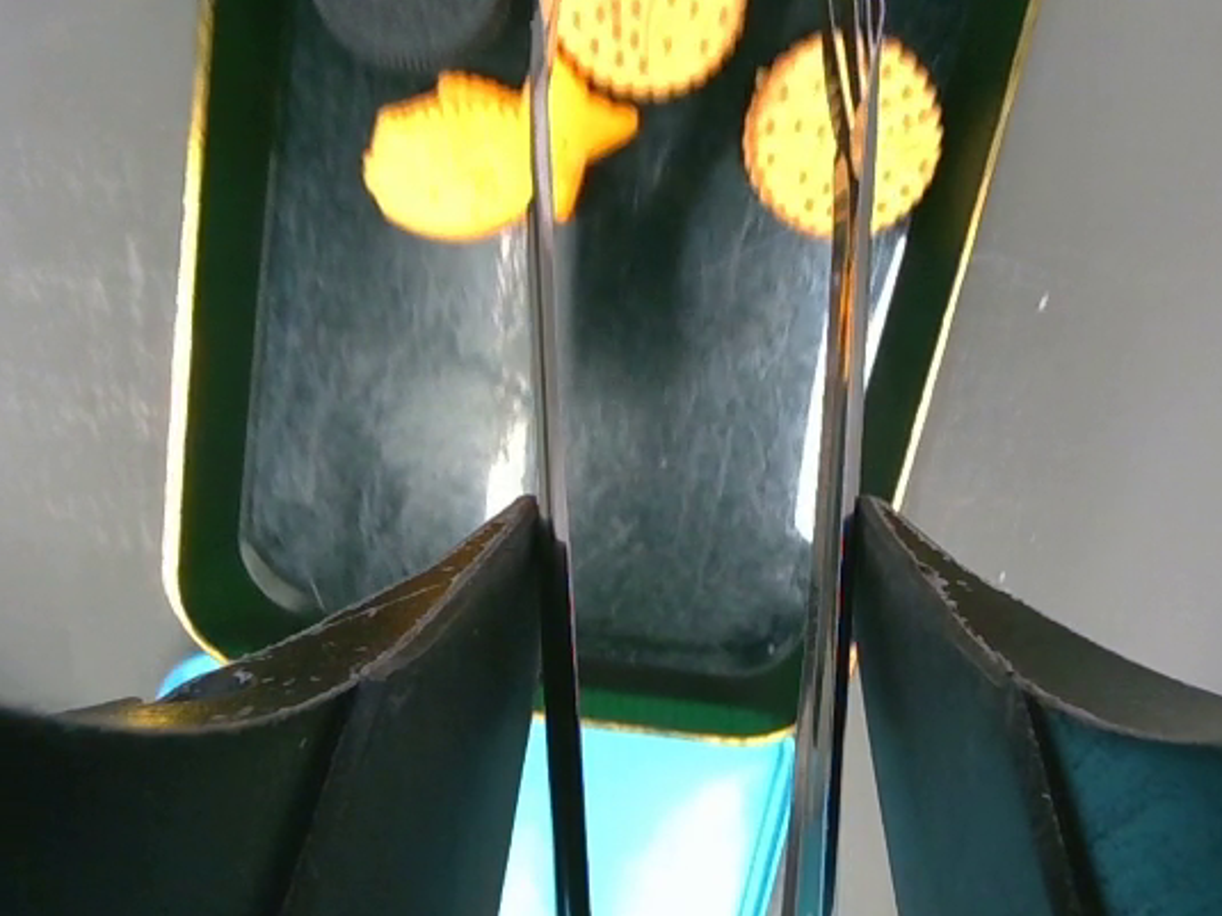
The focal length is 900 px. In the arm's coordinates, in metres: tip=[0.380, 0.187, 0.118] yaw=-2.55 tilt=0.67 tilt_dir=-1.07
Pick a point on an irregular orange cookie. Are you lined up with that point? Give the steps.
Irregular orange cookie: pixel (444, 170)
Going straight down, the gripper lands at: (677, 393)
Gap right in the picture ≈ -0.055 m
Gap up in the picture ≈ 0.058 m
Picture right, in the arm's axes = (cos(yaw), sin(yaw)) = (cos(-2.55), sin(-2.55)) = (-0.830, -0.558)
Picture up, in the arm's axes = (-sin(yaw), cos(yaw)) = (0.558, -0.830)
Move = gap right × picture right + gap up × picture up = -0.055 × (-0.830, -0.558) + 0.058 × (0.558, -0.830) = (0.078, -0.017) m
New position = tip + move = (0.380, 0.187) + (0.078, -0.017) = (0.458, 0.170) m
Length of the move = √(0.078² + (-0.017)²) = 0.080 m
Lined up (within 0.02 m)? 0.080 ≥ 0.02, so no
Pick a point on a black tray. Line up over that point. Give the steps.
Black tray: pixel (359, 350)
Going straight down, the gripper lands at: (677, 393)
Gap right in the picture ≈ -0.084 m
Gap up in the picture ≈ 0.012 m
Picture right, in the arm's axes = (cos(yaw), sin(yaw)) = (cos(-2.55), sin(-2.55)) = (-0.830, -0.558)
Picture up, in the arm's axes = (-sin(yaw), cos(yaw)) = (0.558, -0.830)
Move = gap right × picture right + gap up × picture up = -0.084 × (-0.830, -0.558) + 0.012 × (0.558, -0.830) = (0.076, 0.037) m
New position = tip + move = (0.380, 0.187) + (0.076, 0.037) = (0.456, 0.224) m
Length of the move = √(0.076² + 0.037²) = 0.085 m
Already lined up (within 0.02 m)? 0.085 ≥ 0.02, so no
